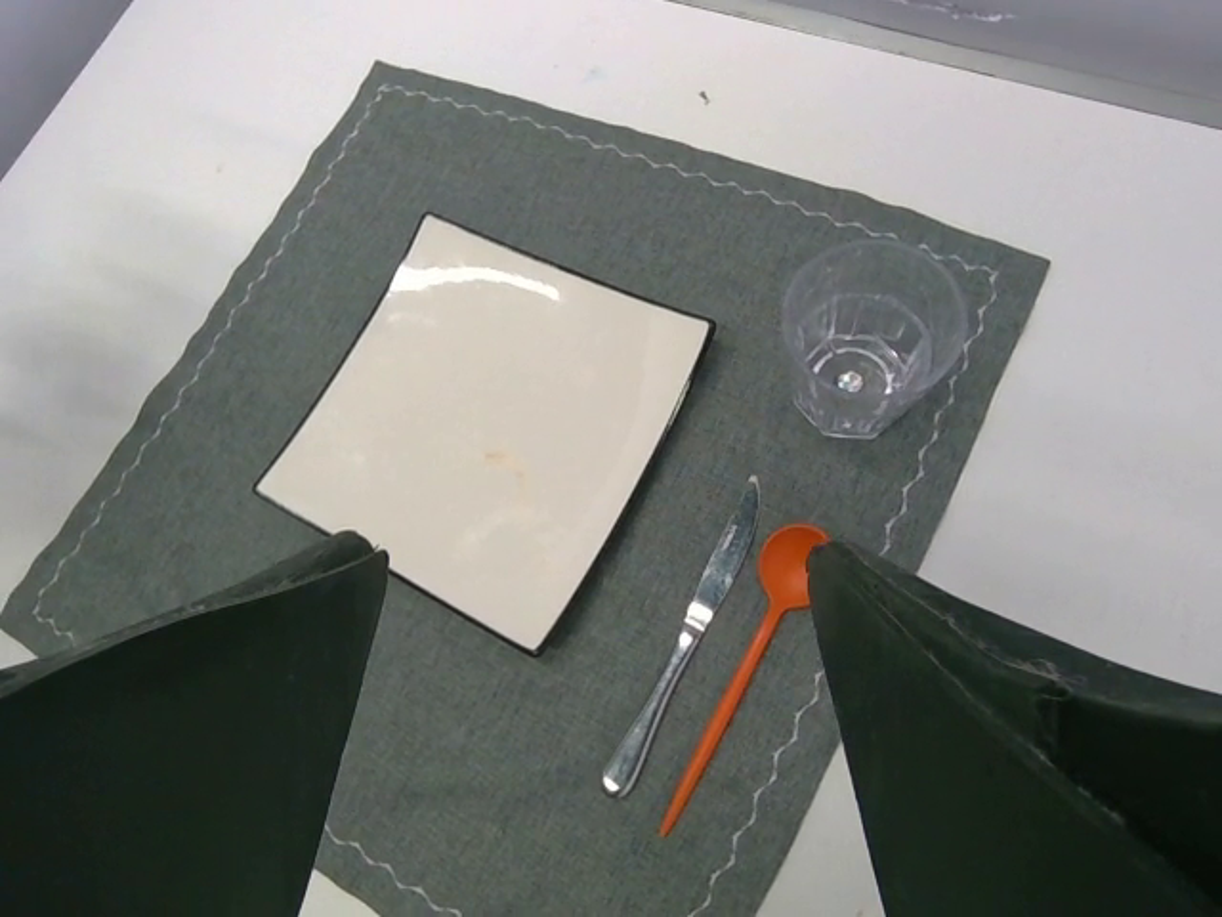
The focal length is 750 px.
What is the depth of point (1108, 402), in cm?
40.0
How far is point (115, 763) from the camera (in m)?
0.068
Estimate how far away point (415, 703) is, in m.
0.421
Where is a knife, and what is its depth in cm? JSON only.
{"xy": [684, 640], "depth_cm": 40.2}
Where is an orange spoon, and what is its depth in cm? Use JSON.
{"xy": [741, 671], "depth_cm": 39.0}
